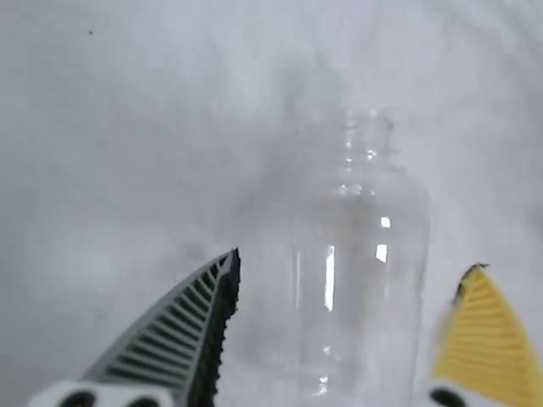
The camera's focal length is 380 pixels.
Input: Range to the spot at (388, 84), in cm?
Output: 12.4 cm
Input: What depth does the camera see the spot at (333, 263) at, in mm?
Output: 139 mm
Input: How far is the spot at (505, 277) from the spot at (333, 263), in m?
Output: 0.062 m
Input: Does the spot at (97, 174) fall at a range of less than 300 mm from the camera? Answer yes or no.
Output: Yes
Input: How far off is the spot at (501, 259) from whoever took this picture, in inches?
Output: 5.4 in
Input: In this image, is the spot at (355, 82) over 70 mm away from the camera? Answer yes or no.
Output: Yes
